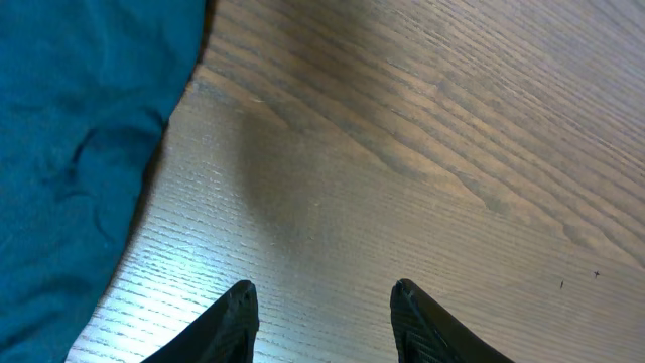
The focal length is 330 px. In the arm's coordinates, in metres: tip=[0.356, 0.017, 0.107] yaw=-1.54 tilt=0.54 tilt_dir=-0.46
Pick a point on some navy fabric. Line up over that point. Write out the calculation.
Navy fabric: pixel (99, 54)
Spot straight below the gripper: (272, 237)
Gap right in the picture ≈ -0.090 m
Gap up in the picture ≈ 0.098 m
Picture right, in the arm's axes = (cos(yaw), sin(yaw)) = (cos(-1.54), sin(-1.54)) = (0.031, -1.000)
Picture up, in the arm's axes = (-sin(yaw), cos(yaw)) = (1.000, 0.031)
Move = gap right × picture right + gap up × picture up = -0.090 × (0.031, -1.000) + 0.098 × (1.000, 0.031) = (0.095, 0.093) m
Goal = tip + move = (0.356, 0.017) + (0.095, 0.093) = (0.451, 0.110) m
Length of the move = √(0.095² + 0.093²) = 0.133 m
Lined up to begin with (within 0.02 m)? 0.133 ≥ 0.02, so no
